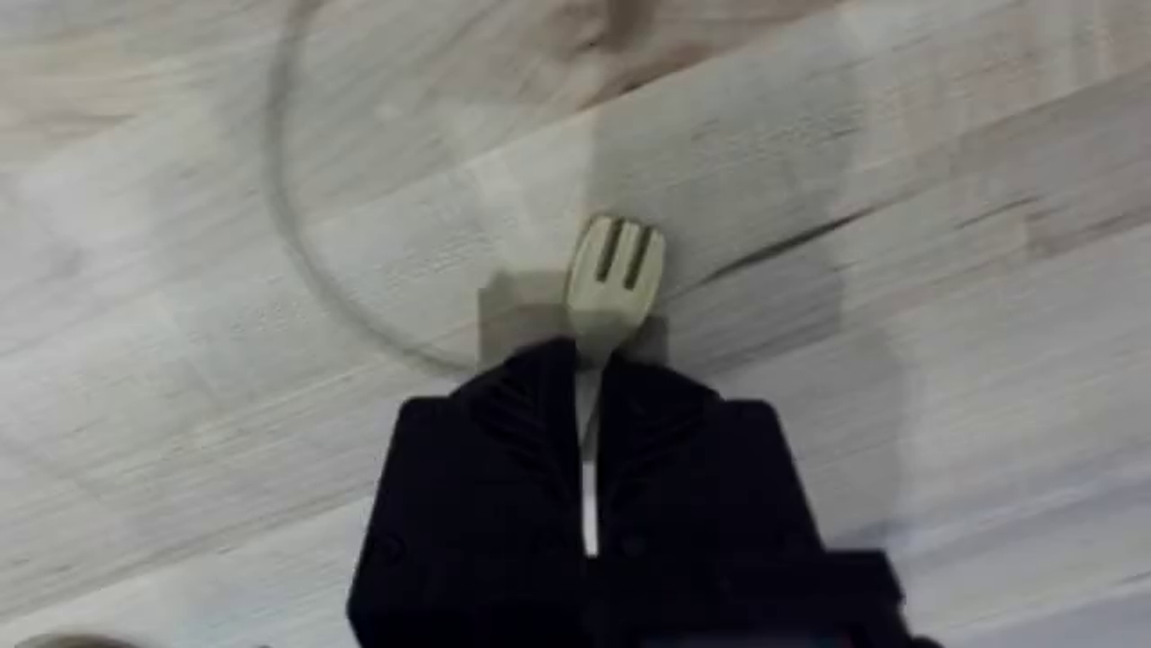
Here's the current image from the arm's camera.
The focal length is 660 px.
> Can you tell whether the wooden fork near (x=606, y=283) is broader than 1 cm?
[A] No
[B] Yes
[B] Yes
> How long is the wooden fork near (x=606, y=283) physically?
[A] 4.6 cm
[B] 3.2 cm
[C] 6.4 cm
[A] 4.6 cm
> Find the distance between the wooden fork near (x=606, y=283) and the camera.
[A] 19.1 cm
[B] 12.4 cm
[A] 19.1 cm
